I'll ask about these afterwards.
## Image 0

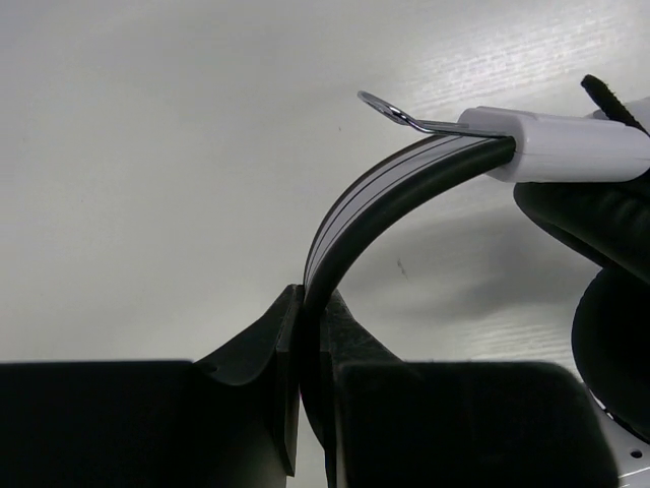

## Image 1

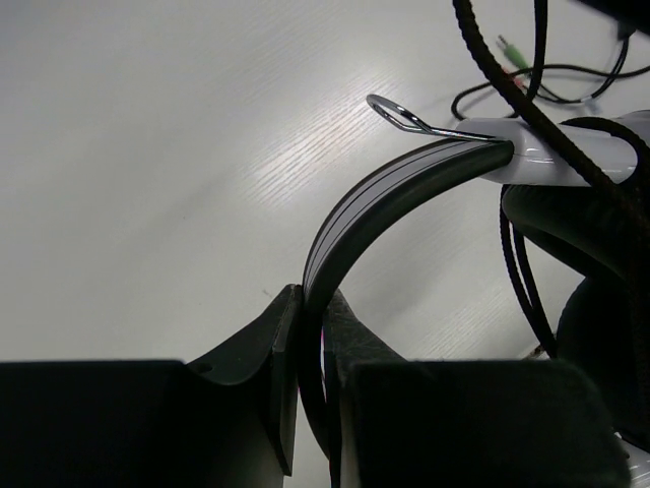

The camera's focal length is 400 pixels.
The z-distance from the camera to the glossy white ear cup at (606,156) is 4.4 inches.
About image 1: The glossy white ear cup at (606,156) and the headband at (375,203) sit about 2.6 inches from each other.
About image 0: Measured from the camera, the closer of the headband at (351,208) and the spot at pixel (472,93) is the headband at (351,208).
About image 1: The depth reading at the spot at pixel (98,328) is 13.6 inches.
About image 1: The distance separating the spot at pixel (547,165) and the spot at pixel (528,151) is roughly 0.3 inches.
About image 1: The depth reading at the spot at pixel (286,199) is 14.4 inches.
